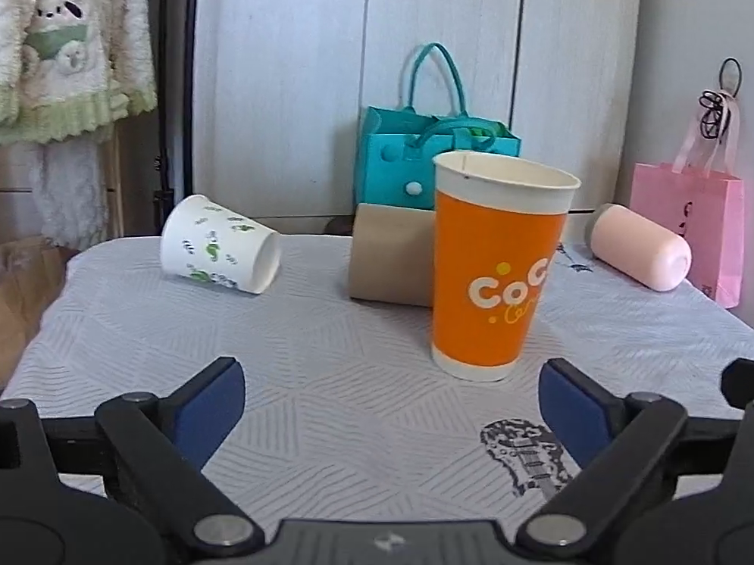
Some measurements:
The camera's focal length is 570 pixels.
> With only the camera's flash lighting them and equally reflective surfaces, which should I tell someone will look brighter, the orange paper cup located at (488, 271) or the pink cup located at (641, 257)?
the orange paper cup
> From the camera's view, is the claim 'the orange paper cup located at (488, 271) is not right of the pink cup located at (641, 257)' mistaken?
no
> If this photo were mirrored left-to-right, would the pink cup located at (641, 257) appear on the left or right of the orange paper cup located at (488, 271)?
left
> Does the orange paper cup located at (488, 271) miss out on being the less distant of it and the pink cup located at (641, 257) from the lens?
no
